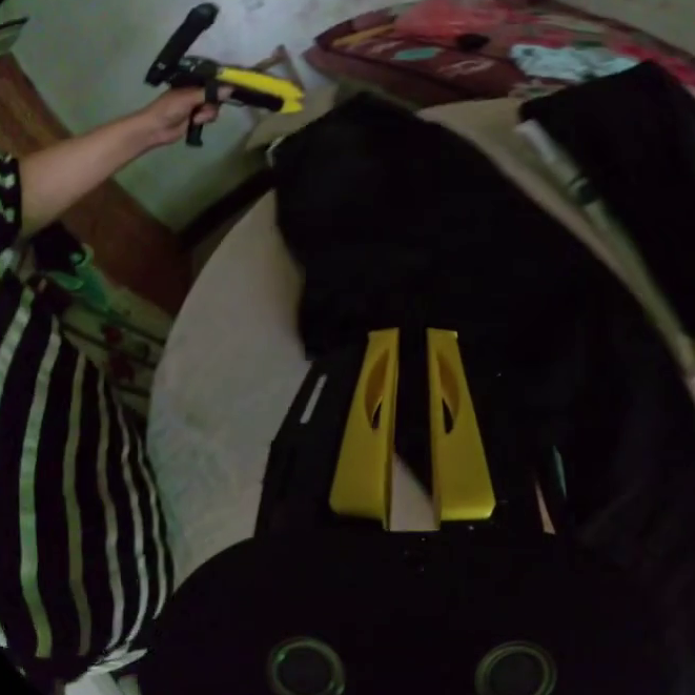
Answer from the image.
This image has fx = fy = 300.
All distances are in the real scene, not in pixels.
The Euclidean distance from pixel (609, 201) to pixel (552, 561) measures 13.4 in.
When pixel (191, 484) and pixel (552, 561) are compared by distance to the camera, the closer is pixel (552, 561).
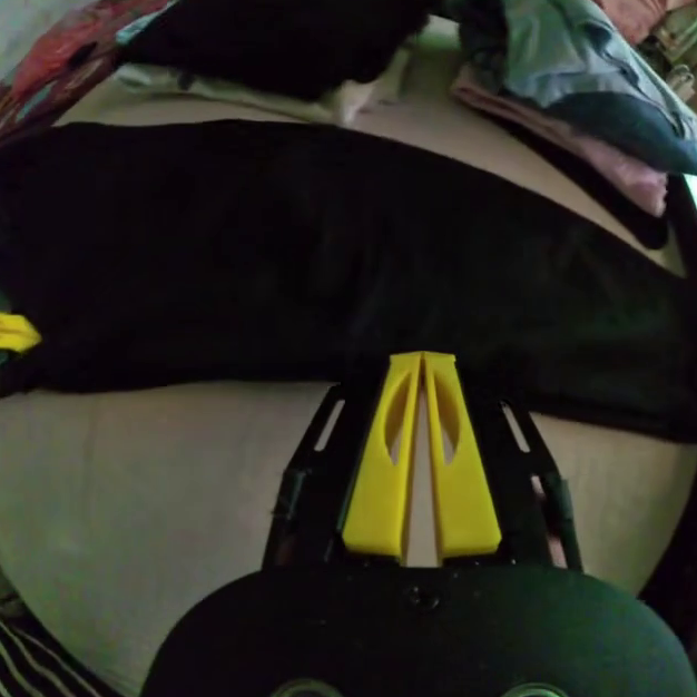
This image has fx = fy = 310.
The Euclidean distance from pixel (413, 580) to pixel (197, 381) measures 8.6 in.
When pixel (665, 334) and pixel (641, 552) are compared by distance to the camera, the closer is pixel (641, 552).
